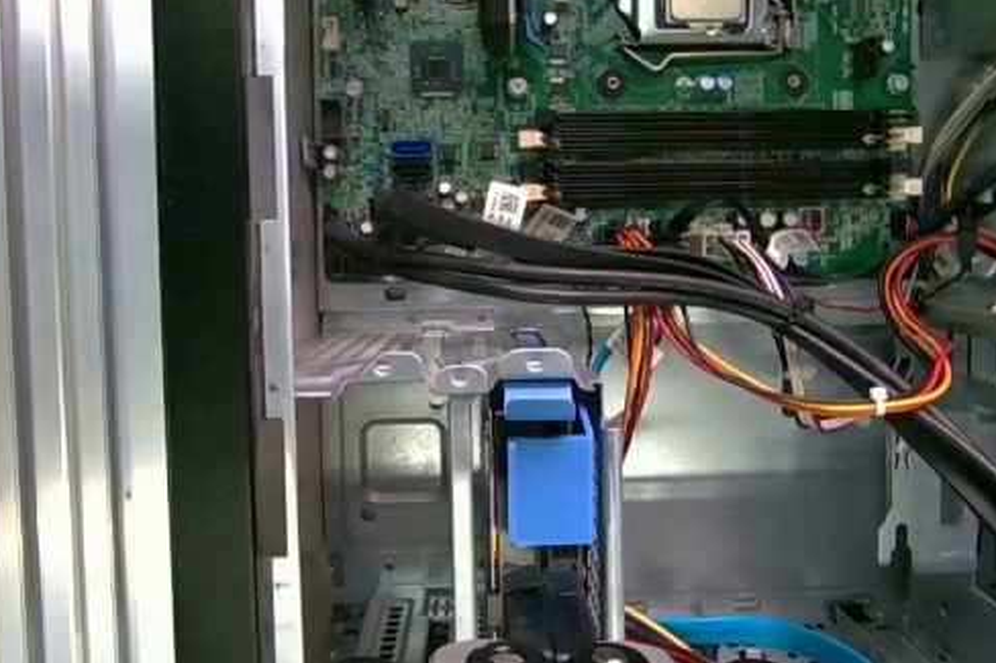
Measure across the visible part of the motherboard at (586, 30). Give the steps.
Actual span ≈ 24.4 cm
Edges: (317, 30), (911, 30)
Span in the image = 911 - 317 = 594 px
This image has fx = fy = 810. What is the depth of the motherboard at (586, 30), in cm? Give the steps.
Distance from the camera = focal length × actual span / span in the image = 810 × 24.4 / 594 = 33.3 cm
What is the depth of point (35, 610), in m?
0.354
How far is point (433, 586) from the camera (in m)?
0.344
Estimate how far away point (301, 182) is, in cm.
30.5
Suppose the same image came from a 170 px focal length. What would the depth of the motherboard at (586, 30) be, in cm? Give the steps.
Distance from the camera = focal length × actual span / span in the image = 170 × 24.4 / 594 = 7.0 cm
